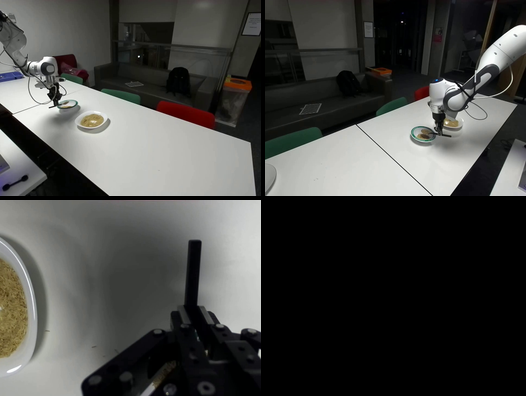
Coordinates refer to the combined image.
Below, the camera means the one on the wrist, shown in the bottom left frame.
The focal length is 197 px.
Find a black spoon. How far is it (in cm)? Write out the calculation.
Pixel: (193, 273)
Edge pixels: (190, 306), (195, 239)
Span in the image = sqrt((195 - 190)**2 + (306 - 239)**2) = 67 px
Physical span ~ 5.4 cm
Depth = focal length * physical span / span in the image = 197 * 5.4 / 67 = 15.9 cm
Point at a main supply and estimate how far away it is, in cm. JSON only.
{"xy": [10, 320], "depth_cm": 29.1}
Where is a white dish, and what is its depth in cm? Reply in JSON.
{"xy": [31, 308], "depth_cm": 27.5}
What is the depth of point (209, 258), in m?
0.259
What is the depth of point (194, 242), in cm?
15.6
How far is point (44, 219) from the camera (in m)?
0.268
